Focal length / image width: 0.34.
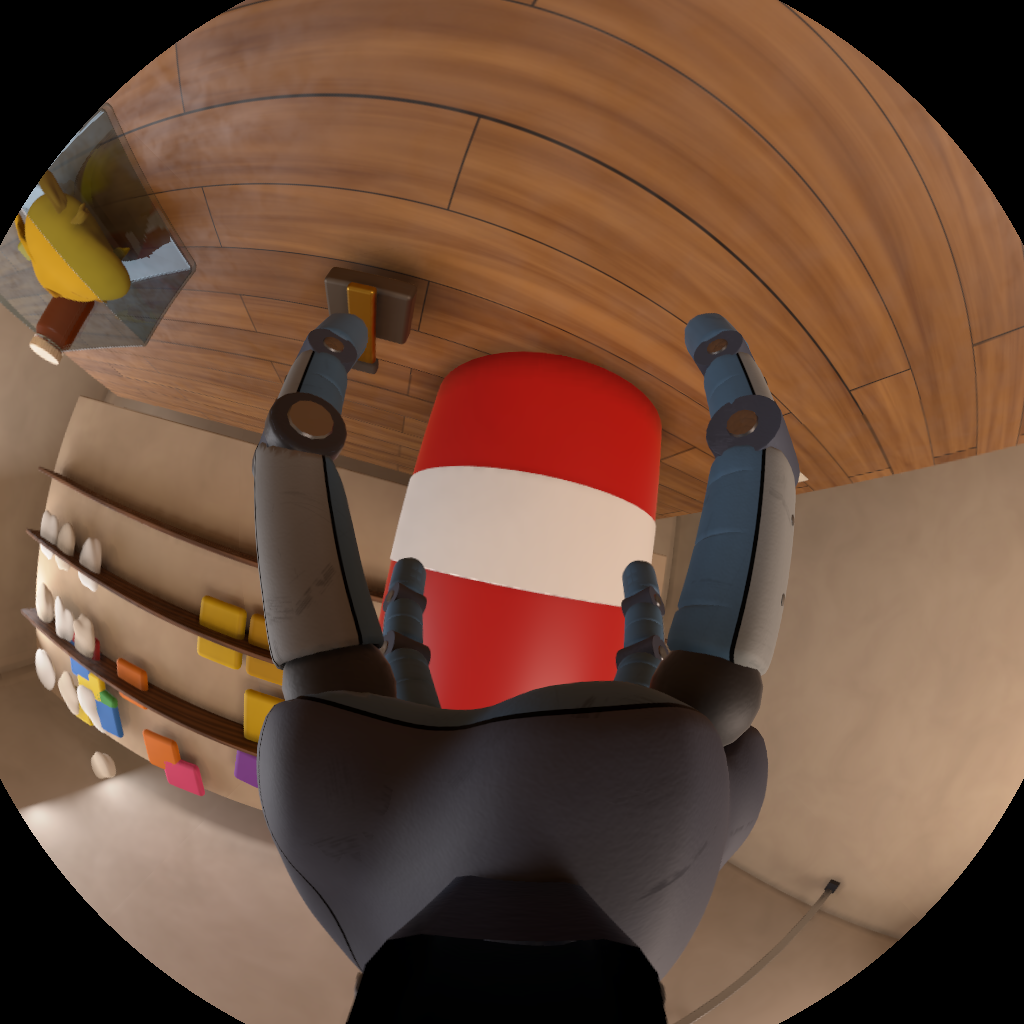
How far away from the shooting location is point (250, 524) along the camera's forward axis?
104.2 centimetres

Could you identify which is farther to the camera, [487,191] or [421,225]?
[421,225]

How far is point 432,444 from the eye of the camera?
410mm

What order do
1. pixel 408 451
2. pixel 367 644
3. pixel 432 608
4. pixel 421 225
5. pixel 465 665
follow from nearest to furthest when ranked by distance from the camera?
pixel 367 644 < pixel 421 225 < pixel 465 665 < pixel 432 608 < pixel 408 451

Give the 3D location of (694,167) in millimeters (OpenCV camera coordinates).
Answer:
(117, -220, 120)

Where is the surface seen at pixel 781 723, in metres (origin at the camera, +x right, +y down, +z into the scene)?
(1.527, 1.199, 1.290)

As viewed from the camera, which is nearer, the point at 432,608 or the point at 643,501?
the point at 432,608

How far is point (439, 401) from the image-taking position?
44.2cm

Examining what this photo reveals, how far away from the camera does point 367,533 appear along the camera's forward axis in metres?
1.199

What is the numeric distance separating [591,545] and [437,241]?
1.044 feet

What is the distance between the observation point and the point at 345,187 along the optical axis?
0.169 metres

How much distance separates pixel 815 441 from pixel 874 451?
0.117m

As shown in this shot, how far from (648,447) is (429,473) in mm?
264

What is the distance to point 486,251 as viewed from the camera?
0.786ft

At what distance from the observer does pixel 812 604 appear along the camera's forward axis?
1.387 m

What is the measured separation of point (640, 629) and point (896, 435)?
0.517m

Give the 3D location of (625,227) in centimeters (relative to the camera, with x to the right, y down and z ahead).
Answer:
(8.5, -21.2, 18.9)

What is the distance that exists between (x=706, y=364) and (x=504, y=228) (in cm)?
23.9

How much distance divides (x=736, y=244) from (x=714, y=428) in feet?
0.802

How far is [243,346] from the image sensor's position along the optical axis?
40.9cm

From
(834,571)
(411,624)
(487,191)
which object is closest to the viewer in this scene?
(411,624)

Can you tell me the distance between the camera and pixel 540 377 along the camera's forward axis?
0.363 meters

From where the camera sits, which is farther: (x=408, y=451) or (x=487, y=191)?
(x=408, y=451)
